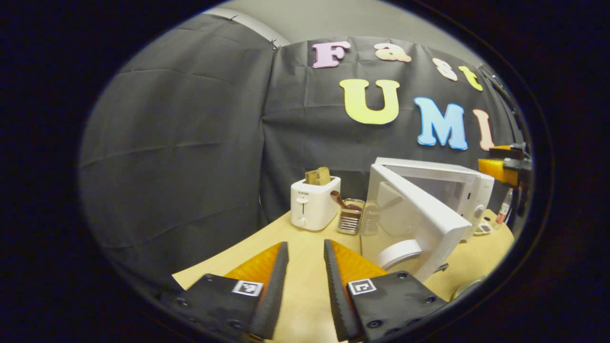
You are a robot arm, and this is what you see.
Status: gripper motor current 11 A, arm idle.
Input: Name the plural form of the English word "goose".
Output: The plural of "goose" is "geese".
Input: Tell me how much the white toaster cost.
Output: I can't tell the toaster's price from the photo.
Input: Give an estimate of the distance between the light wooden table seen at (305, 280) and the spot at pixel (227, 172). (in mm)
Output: About 640 mm
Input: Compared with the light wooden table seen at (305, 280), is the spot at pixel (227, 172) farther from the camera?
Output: Yes
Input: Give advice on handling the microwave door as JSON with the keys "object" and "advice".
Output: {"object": "microwave door", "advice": "Push it gently along its hinge arc and avoid pressing down on it."}
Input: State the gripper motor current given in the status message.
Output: 11 A
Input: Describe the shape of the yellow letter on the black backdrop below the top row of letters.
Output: It is shaped like a capital U, with a curved bottom and two upright arms.
